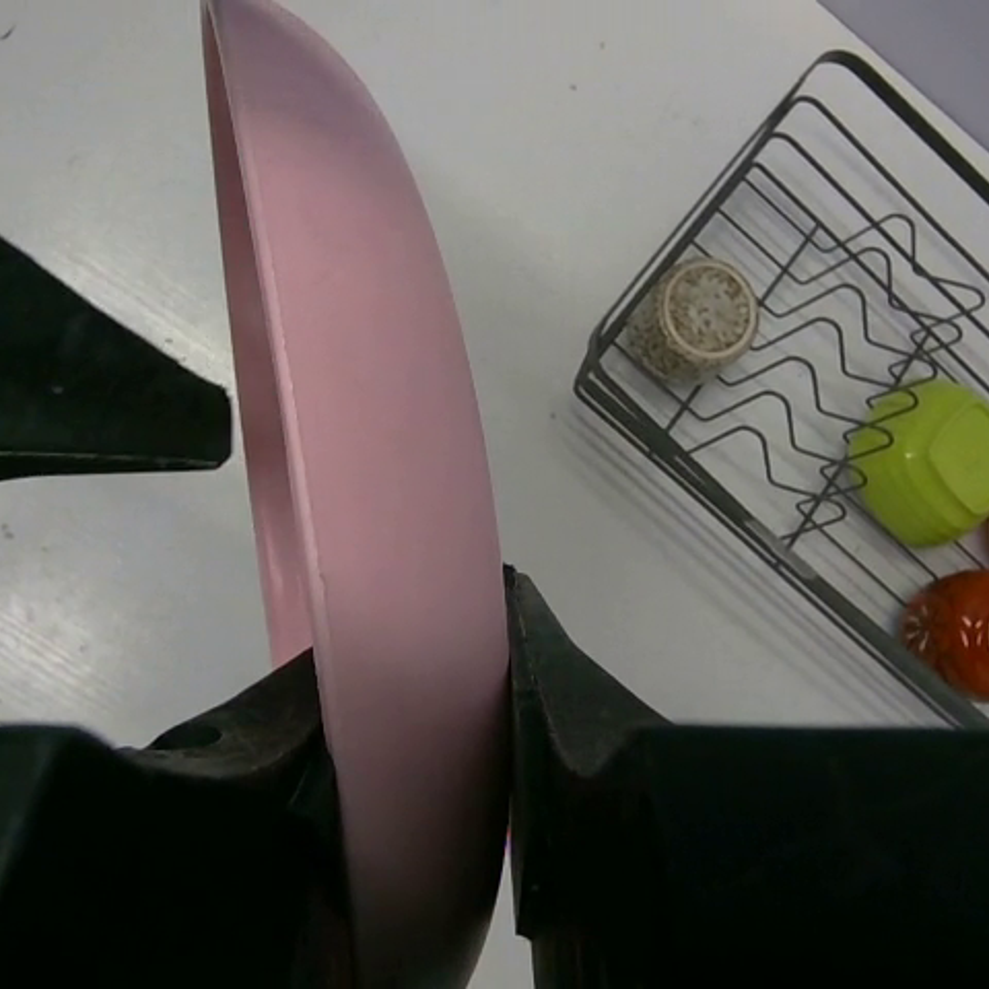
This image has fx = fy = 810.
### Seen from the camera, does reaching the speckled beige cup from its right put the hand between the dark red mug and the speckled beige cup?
yes

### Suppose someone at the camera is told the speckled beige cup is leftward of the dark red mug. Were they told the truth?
yes

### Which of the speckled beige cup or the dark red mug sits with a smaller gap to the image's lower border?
the dark red mug

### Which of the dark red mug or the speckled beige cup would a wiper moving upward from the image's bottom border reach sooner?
the dark red mug

